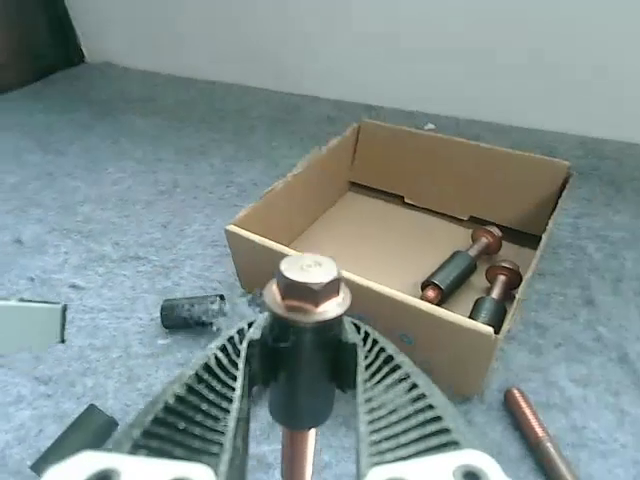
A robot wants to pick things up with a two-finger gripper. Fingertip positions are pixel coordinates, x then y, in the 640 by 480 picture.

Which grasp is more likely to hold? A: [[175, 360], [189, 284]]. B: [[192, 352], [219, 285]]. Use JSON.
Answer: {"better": "A", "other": "blocked"}

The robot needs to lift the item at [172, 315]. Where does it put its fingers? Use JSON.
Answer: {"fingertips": [[180, 293], [192, 350]]}

